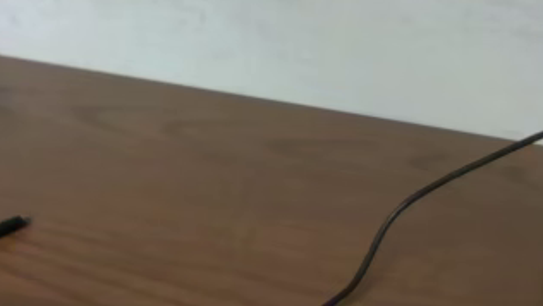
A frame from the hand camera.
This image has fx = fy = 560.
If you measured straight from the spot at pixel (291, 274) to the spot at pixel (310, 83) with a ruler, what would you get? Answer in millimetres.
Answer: The distance is about 294 millimeters.
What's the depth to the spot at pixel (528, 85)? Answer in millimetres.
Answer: Around 556 millimeters.
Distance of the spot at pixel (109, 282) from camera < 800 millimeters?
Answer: yep
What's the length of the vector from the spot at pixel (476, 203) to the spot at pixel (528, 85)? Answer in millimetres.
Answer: Roughly 183 millimeters in a straight line.
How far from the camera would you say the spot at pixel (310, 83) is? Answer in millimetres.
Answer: Estimated at 616 millimeters.
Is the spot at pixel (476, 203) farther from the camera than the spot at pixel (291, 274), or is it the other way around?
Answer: The farther one is the spot at pixel (476, 203).
